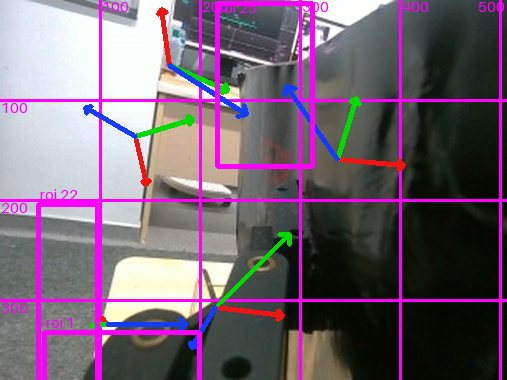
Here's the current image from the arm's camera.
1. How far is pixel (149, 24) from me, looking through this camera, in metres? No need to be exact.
1.3 meters or so.
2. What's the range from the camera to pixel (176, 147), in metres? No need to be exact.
1.5 meters, roughly.
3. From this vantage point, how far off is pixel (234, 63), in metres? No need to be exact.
Maybe 1.8 meters.
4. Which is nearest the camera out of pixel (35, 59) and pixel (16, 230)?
That would be pixel (35, 59).
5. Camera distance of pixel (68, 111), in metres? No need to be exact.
I'd estimate 1.3 meters.
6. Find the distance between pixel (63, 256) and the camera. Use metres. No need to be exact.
I'd say 1.4 meters.
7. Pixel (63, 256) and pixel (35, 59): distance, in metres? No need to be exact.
Close to 0.7 meters.
